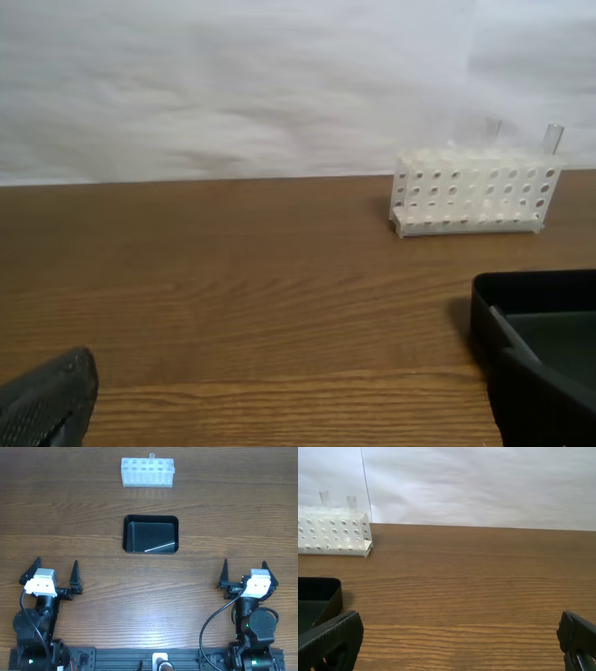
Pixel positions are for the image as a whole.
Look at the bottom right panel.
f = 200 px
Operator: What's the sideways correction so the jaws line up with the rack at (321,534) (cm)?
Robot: left 31.3 centimetres
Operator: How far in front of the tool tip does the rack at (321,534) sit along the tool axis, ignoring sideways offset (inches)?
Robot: 11.7 inches
